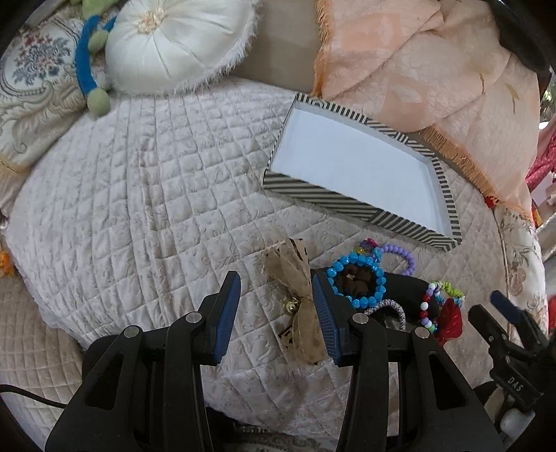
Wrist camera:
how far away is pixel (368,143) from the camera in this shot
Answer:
Approx. 356 mm
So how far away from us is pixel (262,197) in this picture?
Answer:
Approx. 260 mm
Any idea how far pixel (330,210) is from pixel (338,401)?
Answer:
Approx. 227 mm
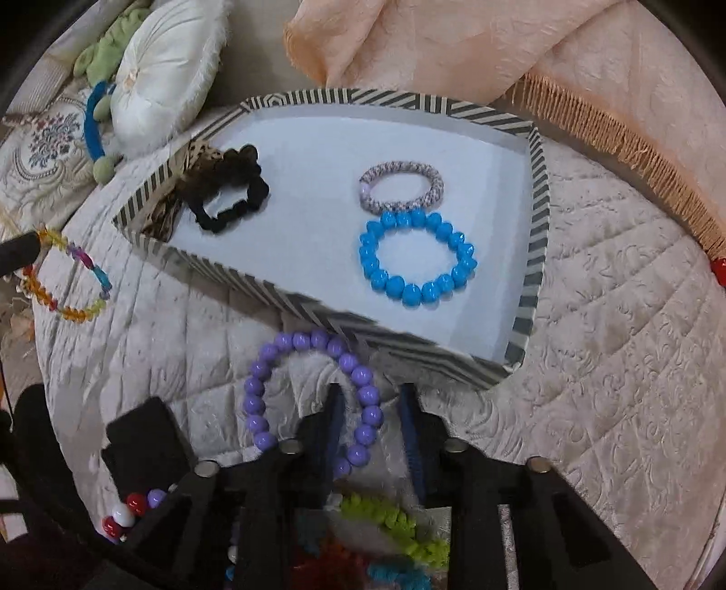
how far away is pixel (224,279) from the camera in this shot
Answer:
Approx. 133 mm
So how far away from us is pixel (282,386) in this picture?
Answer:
Approx. 127 mm
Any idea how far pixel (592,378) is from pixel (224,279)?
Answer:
Approx. 202 mm
